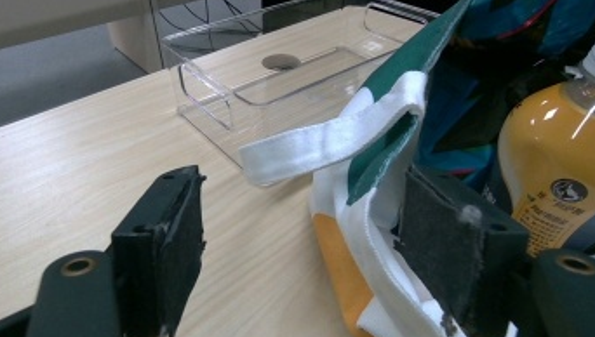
The z-distance from the camera to pixel (x=414, y=106) is 16 centimetres.
Pixel (x=505, y=259) lies at roughly 7 centimetres from the camera.
The distance from the camera to pixel (x=35, y=285) comes out to 23 centimetres.
Of pixel (x=470, y=294) and pixel (x=249, y=16), nearest the camera position is pixel (x=470, y=294).
Of pixel (x=126, y=0) and pixel (x=183, y=141), the camera is closer to pixel (x=183, y=141).
